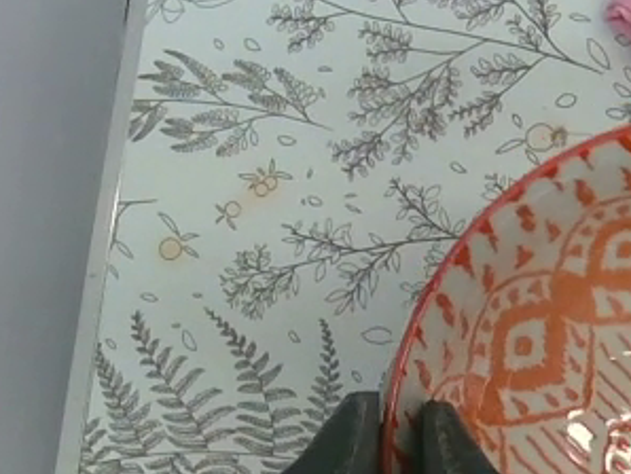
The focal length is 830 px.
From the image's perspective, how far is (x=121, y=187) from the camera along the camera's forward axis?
1.026 ft

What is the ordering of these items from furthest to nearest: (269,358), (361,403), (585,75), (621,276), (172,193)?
(172,193) → (269,358) → (585,75) → (621,276) → (361,403)

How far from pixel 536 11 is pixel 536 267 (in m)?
0.11

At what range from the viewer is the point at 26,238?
0.32m

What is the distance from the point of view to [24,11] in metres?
0.31

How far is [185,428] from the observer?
0.29 meters

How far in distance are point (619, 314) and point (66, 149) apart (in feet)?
0.76

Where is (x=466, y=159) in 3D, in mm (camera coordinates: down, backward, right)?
(-25, -266, 49)

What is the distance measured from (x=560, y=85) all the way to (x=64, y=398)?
0.23 m

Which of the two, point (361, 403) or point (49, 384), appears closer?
point (361, 403)

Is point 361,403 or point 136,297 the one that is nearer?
point 361,403

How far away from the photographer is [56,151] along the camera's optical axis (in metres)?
0.33

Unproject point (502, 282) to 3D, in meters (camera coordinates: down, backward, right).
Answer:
(0.010, -0.182, 0.042)

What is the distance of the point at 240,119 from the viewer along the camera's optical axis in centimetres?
29.8

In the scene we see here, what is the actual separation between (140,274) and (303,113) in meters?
0.08

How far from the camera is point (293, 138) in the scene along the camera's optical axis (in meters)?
0.29

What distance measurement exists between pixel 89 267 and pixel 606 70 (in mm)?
201

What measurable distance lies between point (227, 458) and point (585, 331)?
0.15m

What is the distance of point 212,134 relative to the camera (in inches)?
11.88

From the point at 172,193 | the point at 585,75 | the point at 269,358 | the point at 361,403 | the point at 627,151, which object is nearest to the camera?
the point at 361,403

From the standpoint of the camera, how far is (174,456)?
29.4 cm

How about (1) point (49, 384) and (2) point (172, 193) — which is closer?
(2) point (172, 193)

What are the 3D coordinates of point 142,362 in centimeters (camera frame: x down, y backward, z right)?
(4.5, -30.2, -6.1)
